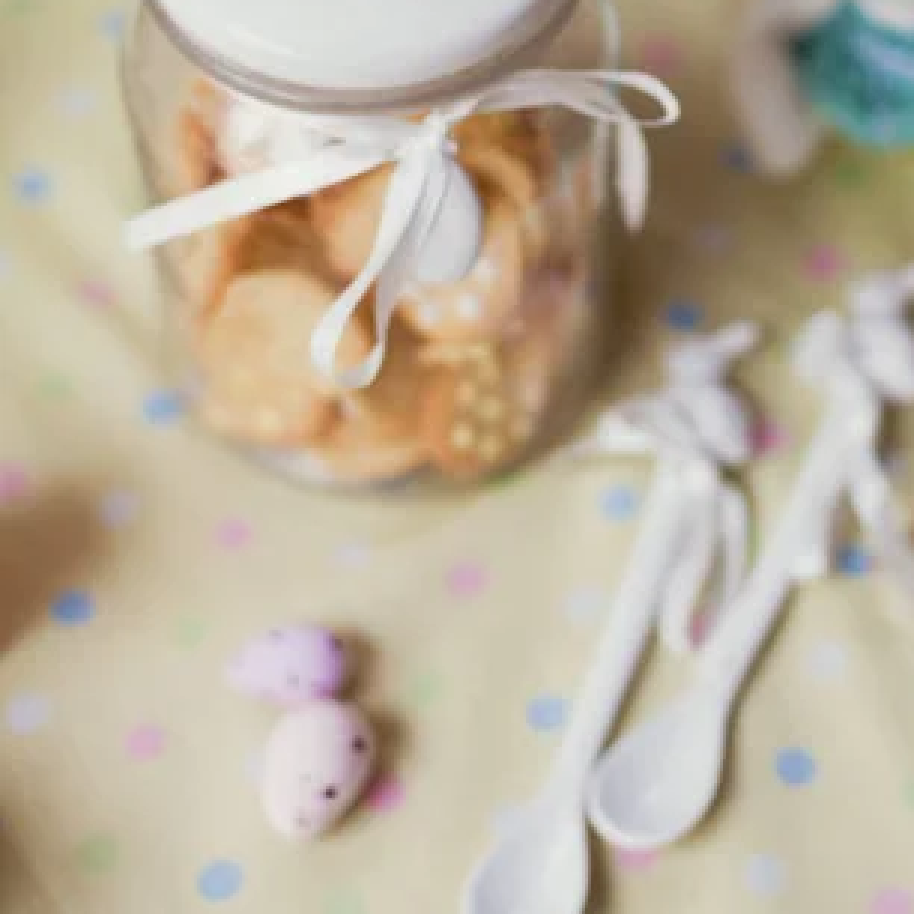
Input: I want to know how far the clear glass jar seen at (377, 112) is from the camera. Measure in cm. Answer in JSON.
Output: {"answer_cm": 57.5}
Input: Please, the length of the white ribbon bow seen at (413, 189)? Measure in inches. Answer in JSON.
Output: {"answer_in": 4.1}
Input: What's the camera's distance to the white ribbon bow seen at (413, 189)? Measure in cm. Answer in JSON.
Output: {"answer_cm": 57.8}
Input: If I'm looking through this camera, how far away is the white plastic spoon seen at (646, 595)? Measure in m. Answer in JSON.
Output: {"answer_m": 0.632}
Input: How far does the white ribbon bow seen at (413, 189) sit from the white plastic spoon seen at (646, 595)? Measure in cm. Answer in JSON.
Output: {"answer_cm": 10.9}
